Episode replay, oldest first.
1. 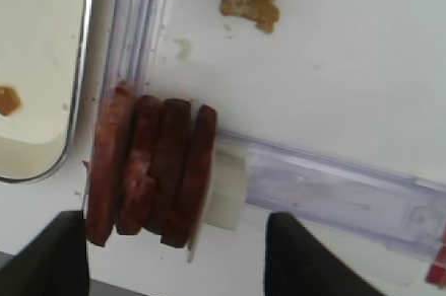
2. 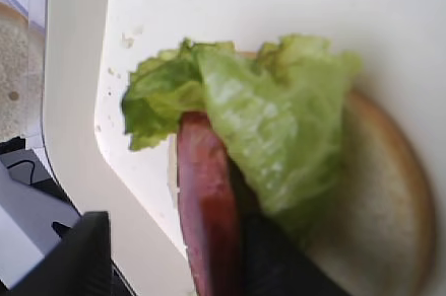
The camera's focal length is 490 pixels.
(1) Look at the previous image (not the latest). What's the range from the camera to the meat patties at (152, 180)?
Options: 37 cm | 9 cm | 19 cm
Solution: 19 cm
